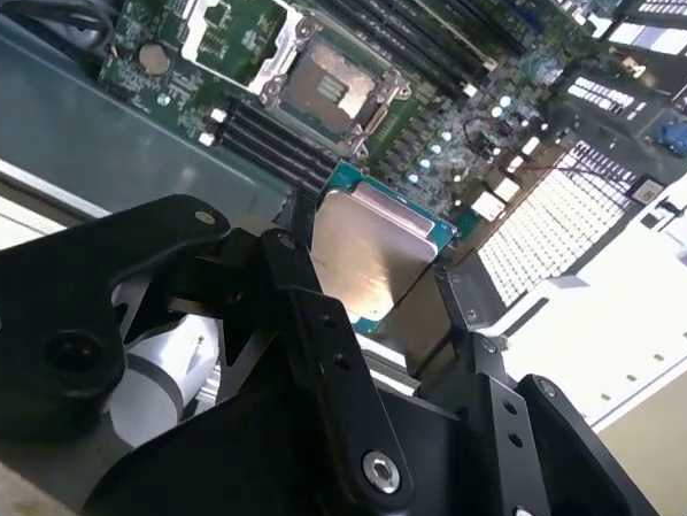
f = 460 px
(1) Compared to the spot at pixel (x=45, y=330), how much farther from the lens is the spot at pixel (x=454, y=243)? I need it in centimetres. Just the number.
Solution: 33.3
(2) Compared to the spot at pixel (x=539, y=109), how much farther from the lens is the spot at pixel (x=200, y=356)? I need it in centimetres. Just the number.
Solution: 9.9
(3) Compared to the spot at pixel (x=327, y=484), how much farther from the lens is the spot at pixel (x=41, y=114)? I need it in centimetres. Just the number.
Solution: 27.3
(4) Give an estimate of the distance between the spot at pixel (x=539, y=109) and the spot at pixel (x=200, y=356). I need it in centimetres. Just the number.
Solution: 37.4
